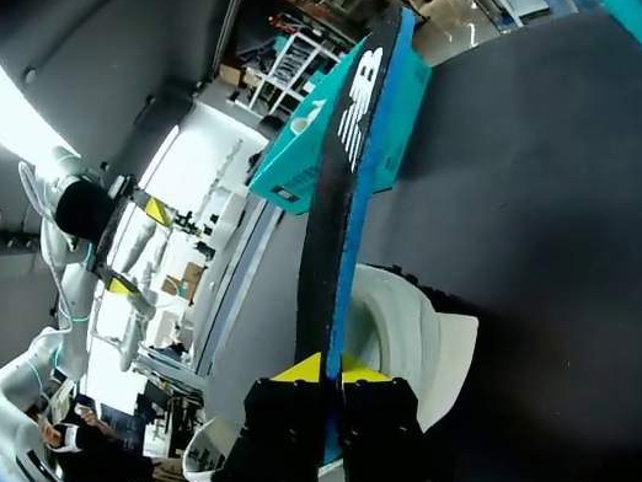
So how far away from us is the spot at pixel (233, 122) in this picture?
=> 441.8 cm
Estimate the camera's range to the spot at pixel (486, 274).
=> 16.8 cm
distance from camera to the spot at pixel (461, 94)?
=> 28.7 cm
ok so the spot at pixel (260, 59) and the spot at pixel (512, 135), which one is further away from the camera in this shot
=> the spot at pixel (260, 59)
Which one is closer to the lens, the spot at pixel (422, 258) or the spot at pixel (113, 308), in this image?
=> the spot at pixel (422, 258)
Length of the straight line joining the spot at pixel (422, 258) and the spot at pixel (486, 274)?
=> 7.3 cm
